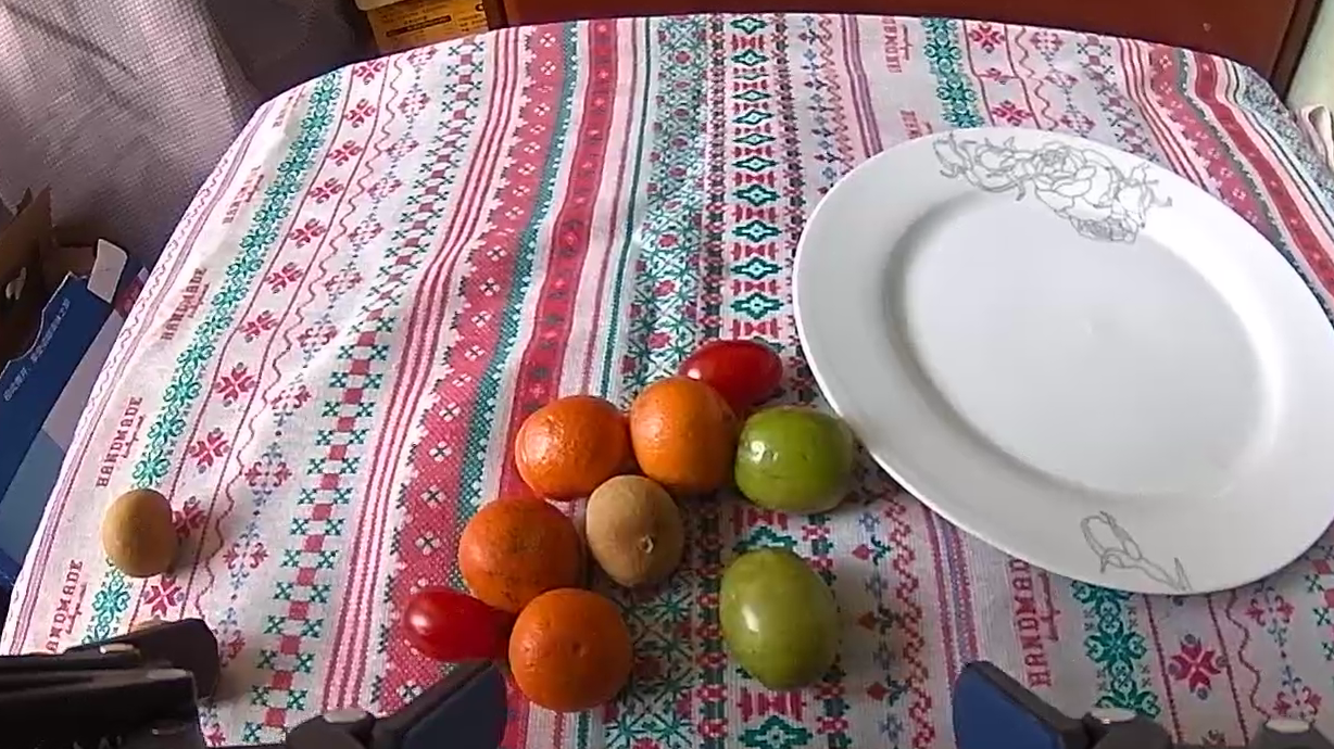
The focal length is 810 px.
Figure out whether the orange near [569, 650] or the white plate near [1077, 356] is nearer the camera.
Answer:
the orange
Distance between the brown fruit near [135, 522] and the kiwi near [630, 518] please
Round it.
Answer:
0.16 m
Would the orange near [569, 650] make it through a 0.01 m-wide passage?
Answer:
nope
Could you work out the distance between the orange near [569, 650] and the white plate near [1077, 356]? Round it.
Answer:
0.18 m
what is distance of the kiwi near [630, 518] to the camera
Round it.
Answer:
0.20 m
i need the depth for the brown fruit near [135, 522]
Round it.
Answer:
0.21 m
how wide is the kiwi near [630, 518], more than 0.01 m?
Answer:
yep
